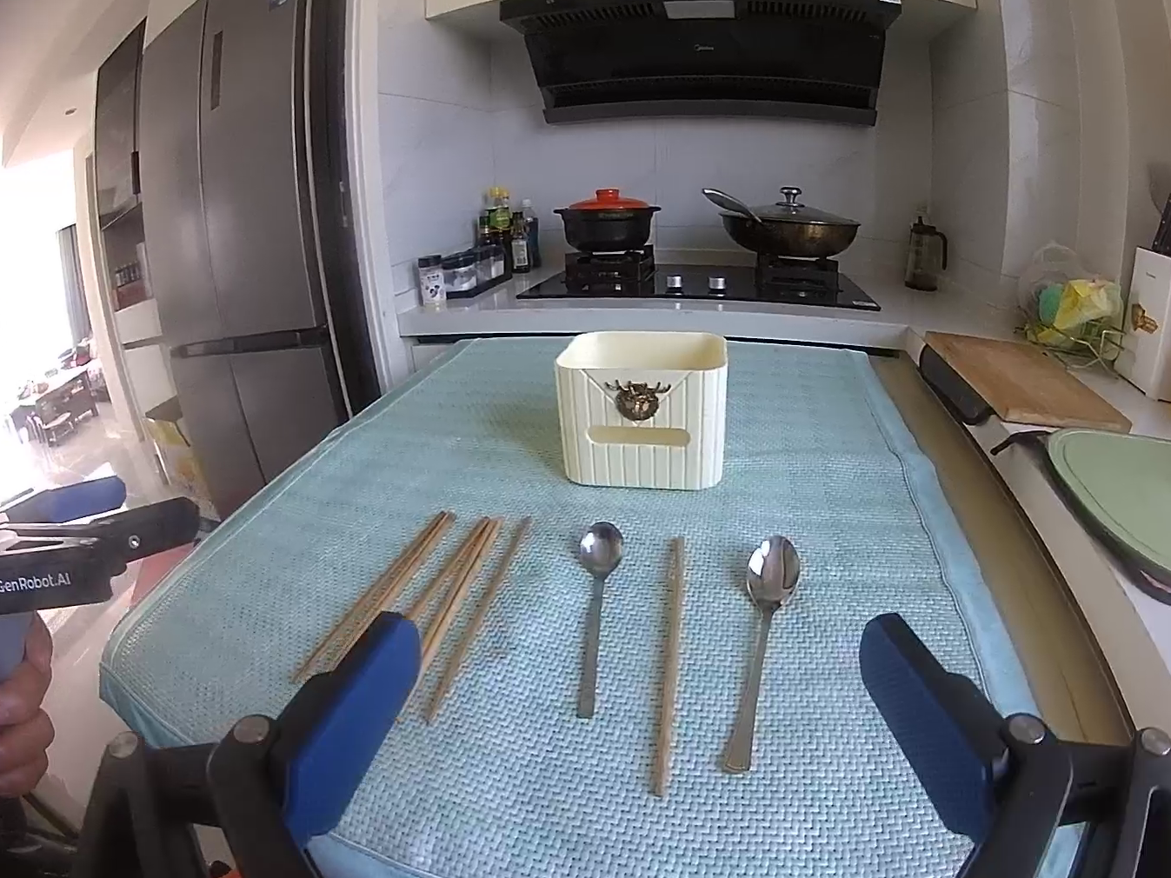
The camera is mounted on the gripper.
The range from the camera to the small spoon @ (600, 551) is 42.7cm.
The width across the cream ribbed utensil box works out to 15.8cm.
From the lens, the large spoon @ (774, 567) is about 39.6cm away.
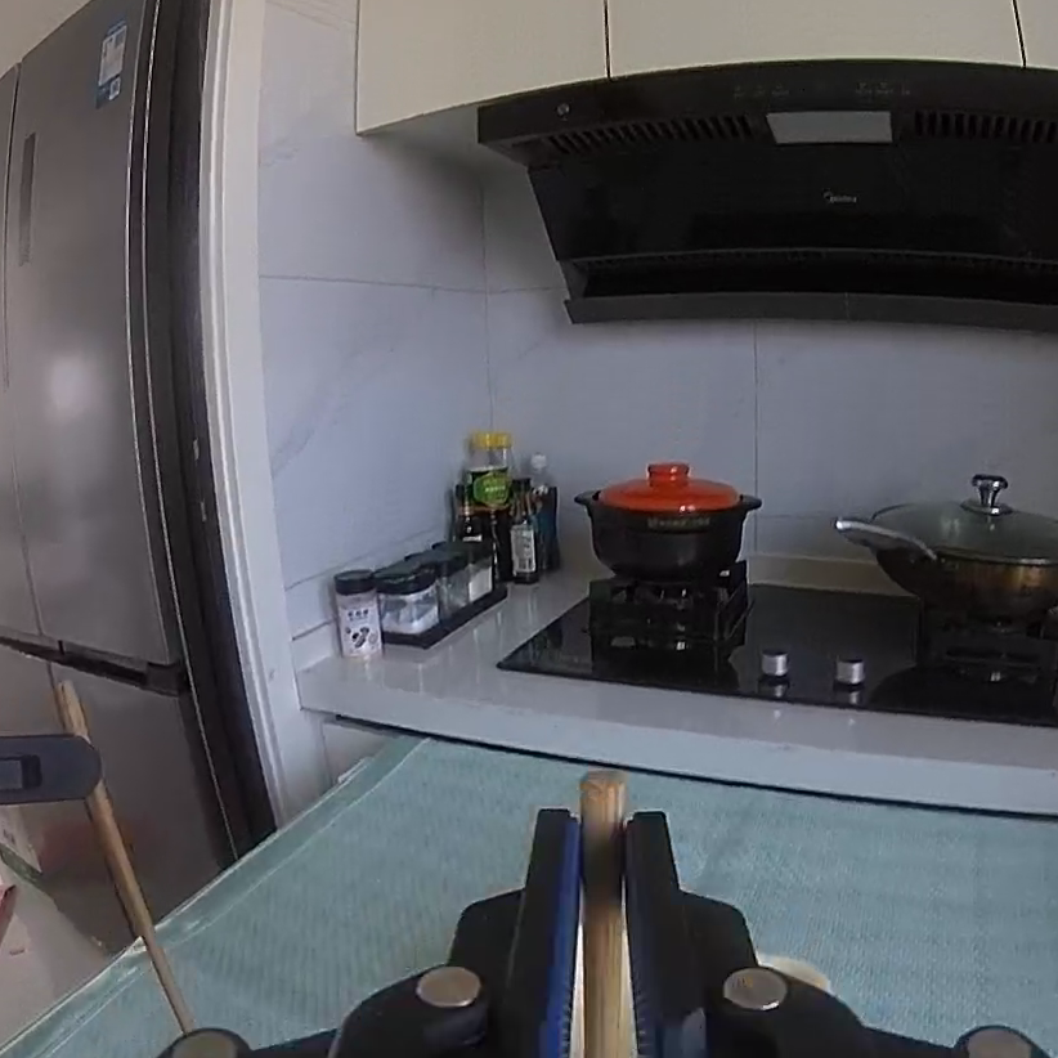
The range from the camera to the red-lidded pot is 99.5cm.
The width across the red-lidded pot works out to 20.1cm.
